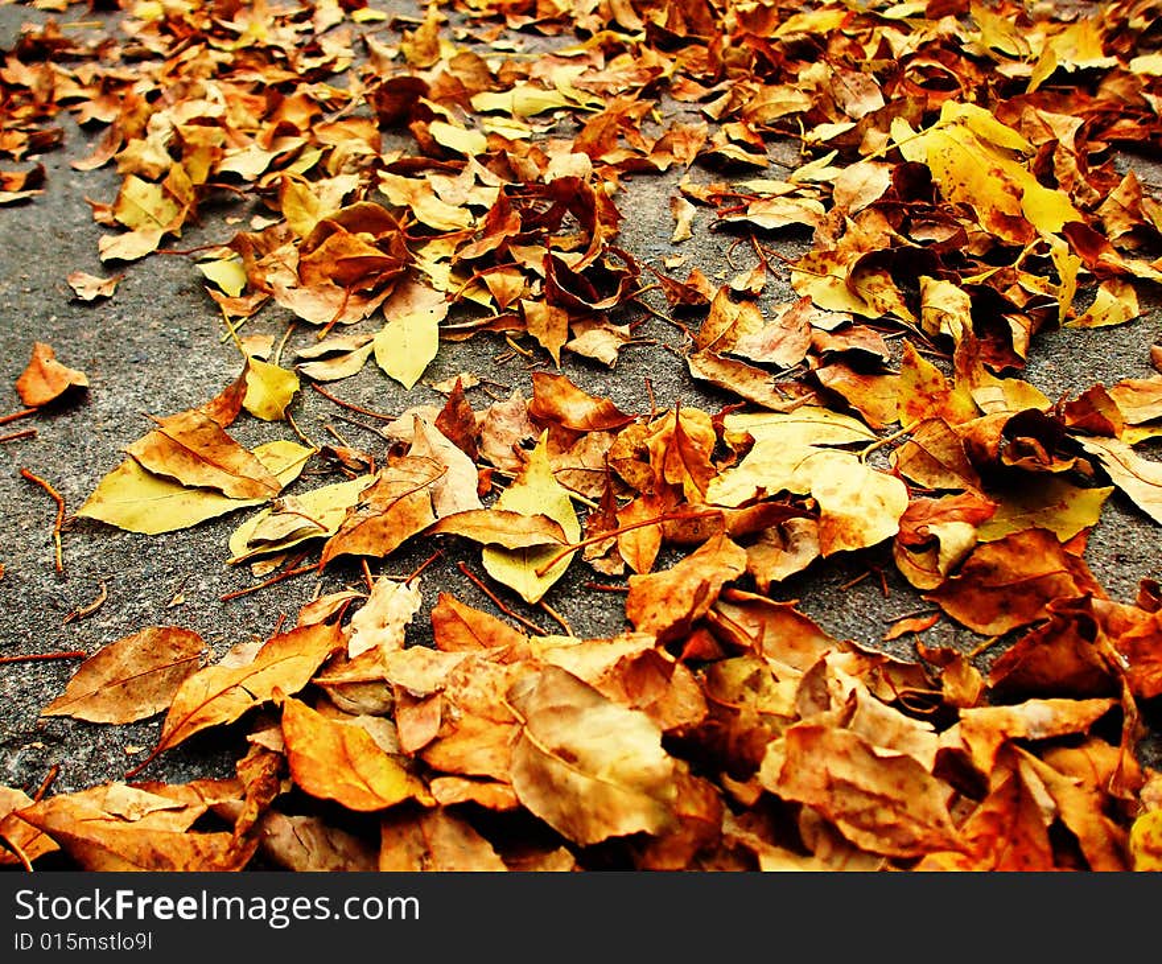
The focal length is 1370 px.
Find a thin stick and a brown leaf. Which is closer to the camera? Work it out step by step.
Thin stick: at (58, 514), depth ≈ 48.2 cm
Brown leaf: at (131, 839), depth ≈ 36.2 cm
Depths: 36.2 < 48.2
Closer: brown leaf
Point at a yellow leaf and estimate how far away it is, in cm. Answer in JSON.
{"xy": [174, 498], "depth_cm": 47.5}
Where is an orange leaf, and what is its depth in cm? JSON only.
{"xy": [862, 790], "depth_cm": 34.9}
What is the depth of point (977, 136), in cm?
59.8
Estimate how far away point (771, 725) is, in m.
0.370
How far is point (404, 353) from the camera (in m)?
0.534
